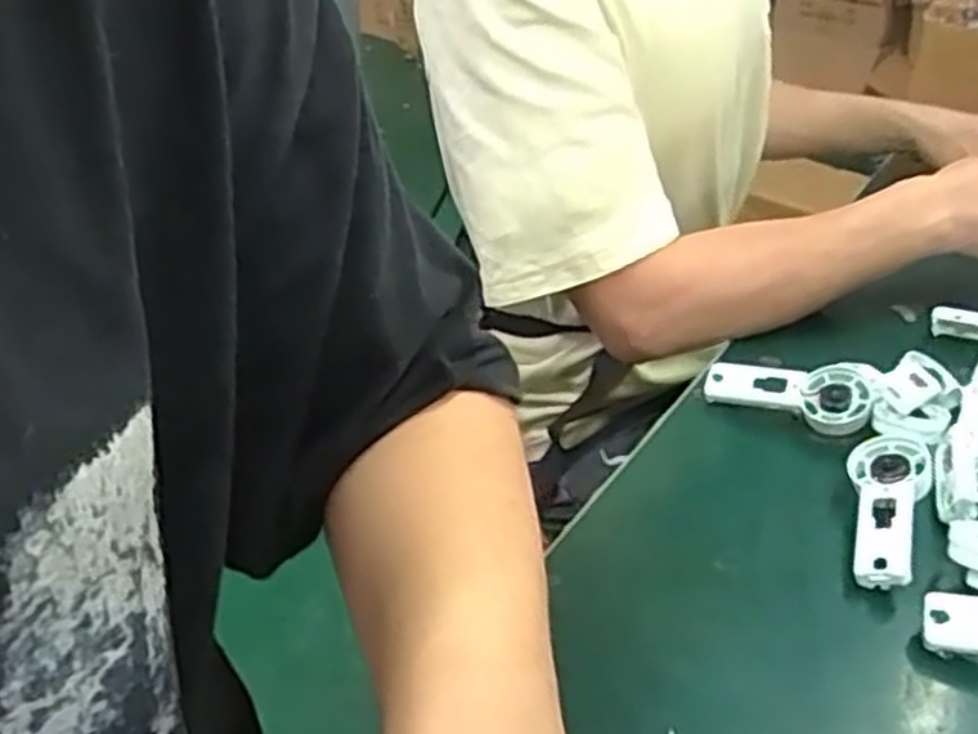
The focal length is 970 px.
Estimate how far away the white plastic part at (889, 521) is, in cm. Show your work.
Edges: (888, 436), (888, 590)
Actual size: about 7.7 cm
Size in pixels = 590 - 436 = 154 px
Depth = focal length * actual size / size in pixels = 970 * 7.7 / 154 = 48.5 cm
